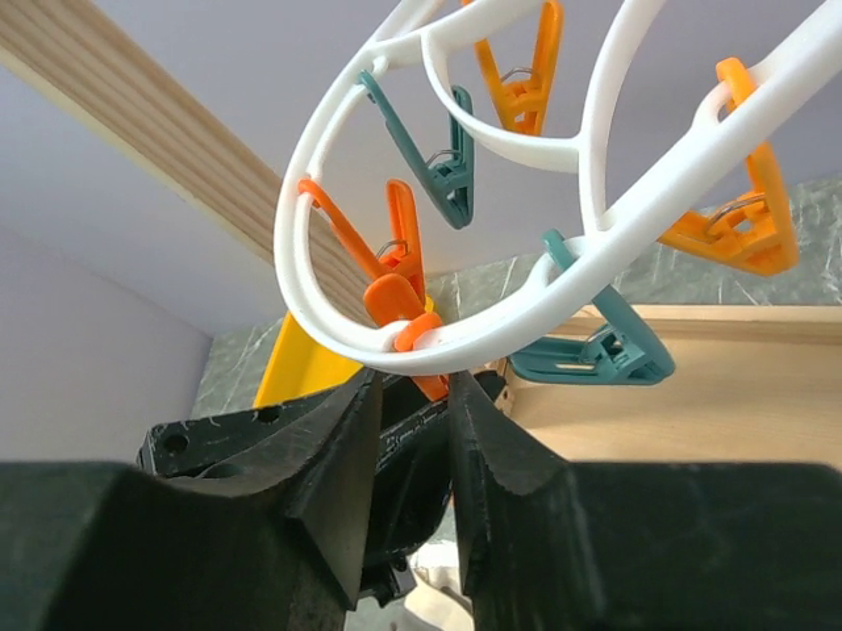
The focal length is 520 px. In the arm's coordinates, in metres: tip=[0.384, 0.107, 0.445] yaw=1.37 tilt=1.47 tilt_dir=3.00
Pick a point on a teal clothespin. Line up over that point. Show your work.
Teal clothespin: pixel (445, 180)
Spot straight below the gripper: (412, 377)
Error right in the image ≈ 0.013 m
Error up in the image ≈ 0.073 m
Image right, in the arm's axes = (cos(yaw), sin(yaw)) = (cos(1.37), sin(1.37)) = (0.199, 0.980)
Image up, in the arm's axes = (-sin(yaw), cos(yaw)) = (-0.980, 0.199)
Move = error right × image right + error up × image up = 0.013 × (0.199, 0.980) + 0.073 × (-0.980, 0.199) = (-0.069, 0.027) m
New position = tip + move = (0.384, 0.107) + (-0.069, 0.027) = (0.315, 0.134) m
Length of the move = √((-0.069)² + 0.027²) = 0.074 m
Lined up to begin with (within 0.02 m)? 0.074 ≥ 0.02, so no
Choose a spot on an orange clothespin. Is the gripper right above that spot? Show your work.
Orange clothespin: pixel (521, 101)
Spot straight below the gripper: (412, 377)
Error right in the image ≈ 0.045 m
Error up in the image ≈ 0.090 m
Image right, in the arm's axes = (cos(yaw), sin(yaw)) = (cos(1.37), sin(1.37)) = (0.199, 0.980)
Image up, in the arm's axes = (-sin(yaw), cos(yaw)) = (-0.980, 0.199)
Move = error right × image right + error up × image up = 0.045 × (0.199, 0.980) + 0.090 × (-0.980, 0.199) = (-0.079, 0.062) m
New position = tip + move = (0.384, 0.107) + (-0.079, 0.062) = (0.305, 0.169) m
Length of the move = √((-0.079)² + 0.062²) = 0.100 m
Lined up (within 0.02 m)? 0.100 ≥ 0.02, so no
